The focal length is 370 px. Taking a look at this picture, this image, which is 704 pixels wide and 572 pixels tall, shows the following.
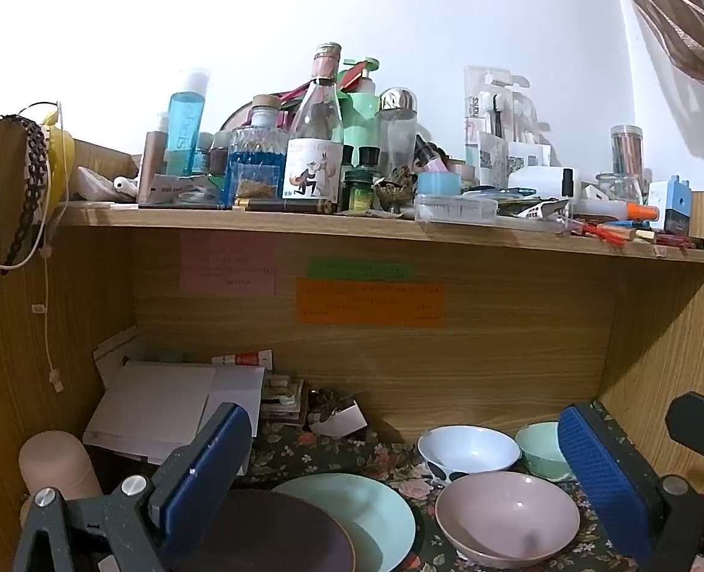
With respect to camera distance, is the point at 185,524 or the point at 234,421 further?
the point at 234,421

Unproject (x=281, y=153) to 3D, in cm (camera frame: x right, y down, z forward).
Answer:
(-6.7, -12.1, 32.2)

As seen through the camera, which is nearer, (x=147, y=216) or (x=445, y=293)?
(x=147, y=216)

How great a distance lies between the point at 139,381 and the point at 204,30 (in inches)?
20.59

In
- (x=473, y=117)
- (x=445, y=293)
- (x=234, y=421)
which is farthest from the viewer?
(x=445, y=293)

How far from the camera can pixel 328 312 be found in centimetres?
52.4

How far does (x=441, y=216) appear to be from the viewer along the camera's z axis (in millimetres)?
273

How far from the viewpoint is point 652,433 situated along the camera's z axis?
0.387 meters

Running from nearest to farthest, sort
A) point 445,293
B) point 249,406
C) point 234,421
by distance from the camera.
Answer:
point 234,421 < point 249,406 < point 445,293

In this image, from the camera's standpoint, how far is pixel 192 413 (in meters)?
0.368

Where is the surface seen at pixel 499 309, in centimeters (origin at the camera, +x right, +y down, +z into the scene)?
(22.0, 3.4, 52.7)

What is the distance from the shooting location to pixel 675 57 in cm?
26.1

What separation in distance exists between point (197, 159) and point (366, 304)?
299 millimetres

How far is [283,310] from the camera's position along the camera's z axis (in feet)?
1.714

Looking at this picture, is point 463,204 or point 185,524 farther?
point 463,204

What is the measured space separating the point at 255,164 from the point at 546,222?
26.5 centimetres

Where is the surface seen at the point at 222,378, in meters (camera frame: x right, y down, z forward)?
(-0.159, 0.108, 0.422)

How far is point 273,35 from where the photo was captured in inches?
18.33

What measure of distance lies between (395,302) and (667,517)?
1.577 ft

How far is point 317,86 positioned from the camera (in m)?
0.318

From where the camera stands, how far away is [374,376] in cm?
53.9

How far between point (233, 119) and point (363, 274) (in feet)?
0.947

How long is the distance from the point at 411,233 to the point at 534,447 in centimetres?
44.1
